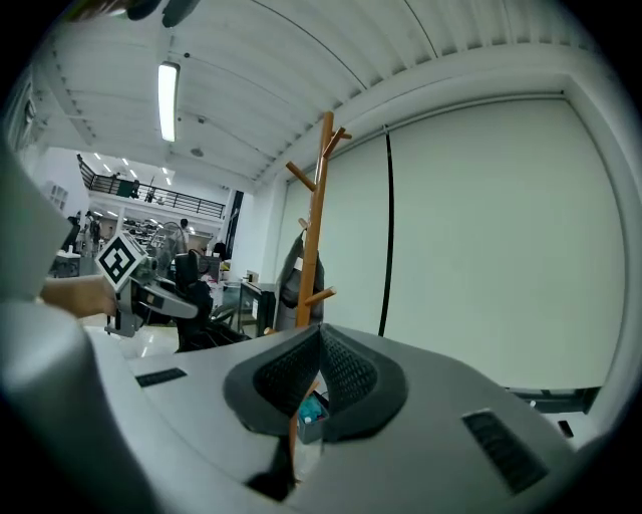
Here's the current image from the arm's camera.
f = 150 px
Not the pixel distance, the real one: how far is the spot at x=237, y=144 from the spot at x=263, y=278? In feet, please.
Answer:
roughly 6.8 ft
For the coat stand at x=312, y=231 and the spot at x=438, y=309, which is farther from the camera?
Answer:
the spot at x=438, y=309
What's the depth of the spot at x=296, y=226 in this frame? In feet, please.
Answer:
roughly 6.4 ft
